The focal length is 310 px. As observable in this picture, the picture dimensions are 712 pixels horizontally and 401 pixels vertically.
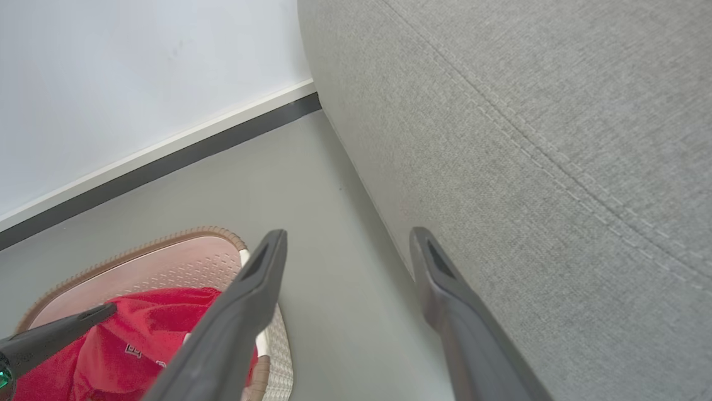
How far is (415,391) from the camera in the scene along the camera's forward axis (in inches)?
13.82

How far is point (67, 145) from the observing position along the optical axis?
53.6 centimetres

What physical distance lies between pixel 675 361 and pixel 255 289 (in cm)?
15.6

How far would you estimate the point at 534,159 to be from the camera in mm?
141

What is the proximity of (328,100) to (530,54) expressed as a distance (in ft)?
0.92

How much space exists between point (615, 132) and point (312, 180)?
481 millimetres

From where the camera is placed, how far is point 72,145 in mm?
539

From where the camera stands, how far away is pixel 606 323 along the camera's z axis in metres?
0.12

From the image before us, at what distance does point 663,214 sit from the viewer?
110mm

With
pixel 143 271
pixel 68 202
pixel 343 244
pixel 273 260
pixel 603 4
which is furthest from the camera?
pixel 68 202

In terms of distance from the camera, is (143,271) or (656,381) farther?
(143,271)

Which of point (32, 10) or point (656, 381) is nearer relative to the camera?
point (656, 381)

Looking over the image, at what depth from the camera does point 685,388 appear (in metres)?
0.10

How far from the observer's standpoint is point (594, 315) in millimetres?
122

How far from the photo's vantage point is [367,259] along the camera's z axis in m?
0.46

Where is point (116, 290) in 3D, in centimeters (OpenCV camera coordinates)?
(-31.2, 11.7, 39.0)

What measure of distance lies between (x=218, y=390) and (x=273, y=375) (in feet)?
0.92

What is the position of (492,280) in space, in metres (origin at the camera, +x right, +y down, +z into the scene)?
(0.073, 0.043, 0.162)

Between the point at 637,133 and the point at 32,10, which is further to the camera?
the point at 32,10

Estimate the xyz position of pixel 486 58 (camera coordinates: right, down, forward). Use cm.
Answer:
(6.9, -7.5, 17.0)

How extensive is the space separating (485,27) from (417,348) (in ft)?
1.14

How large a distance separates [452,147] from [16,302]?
77.8cm

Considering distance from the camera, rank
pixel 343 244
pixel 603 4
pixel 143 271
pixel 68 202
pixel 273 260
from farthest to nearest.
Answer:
pixel 68 202
pixel 343 244
pixel 143 271
pixel 603 4
pixel 273 260
